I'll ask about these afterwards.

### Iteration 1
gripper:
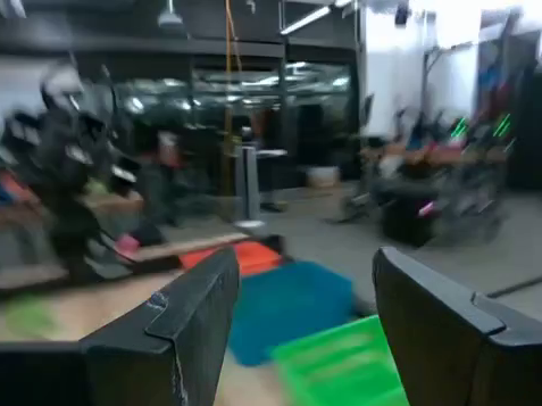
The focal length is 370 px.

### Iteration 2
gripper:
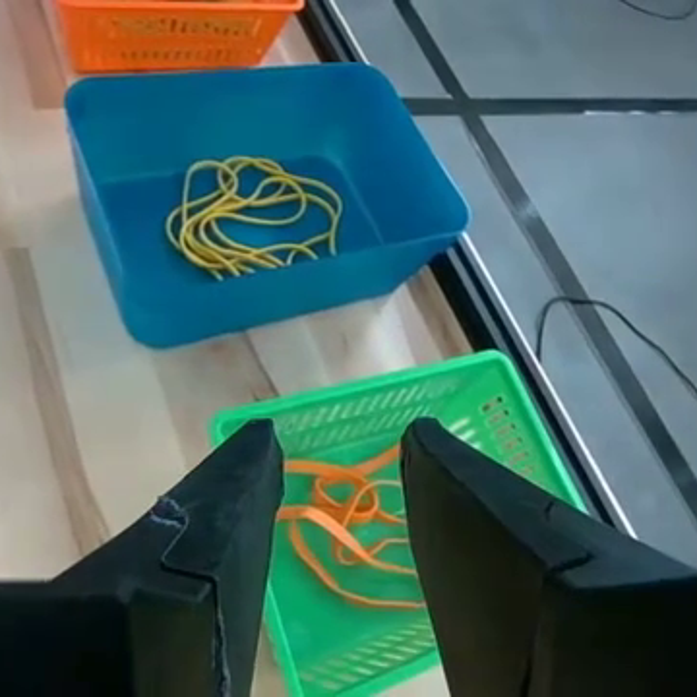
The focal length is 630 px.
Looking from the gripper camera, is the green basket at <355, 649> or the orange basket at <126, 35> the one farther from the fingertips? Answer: The orange basket.
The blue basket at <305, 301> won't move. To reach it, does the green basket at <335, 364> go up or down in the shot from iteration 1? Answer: Up.
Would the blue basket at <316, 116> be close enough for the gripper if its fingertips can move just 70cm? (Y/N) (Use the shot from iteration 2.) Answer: Y.
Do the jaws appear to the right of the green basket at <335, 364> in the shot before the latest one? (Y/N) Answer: N.
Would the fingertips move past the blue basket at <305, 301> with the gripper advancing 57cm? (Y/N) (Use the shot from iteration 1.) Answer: Y.
